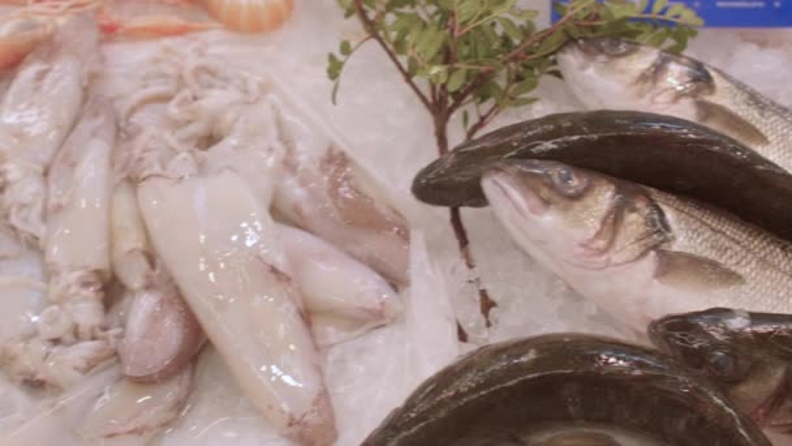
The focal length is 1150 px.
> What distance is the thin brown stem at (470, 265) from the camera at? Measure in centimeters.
74.2 cm
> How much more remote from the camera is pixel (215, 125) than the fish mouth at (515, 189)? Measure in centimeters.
10.3 cm
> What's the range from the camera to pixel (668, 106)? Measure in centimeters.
78.9 cm
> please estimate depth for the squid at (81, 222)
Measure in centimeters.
69.8 cm
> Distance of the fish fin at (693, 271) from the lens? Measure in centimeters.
66.6 cm
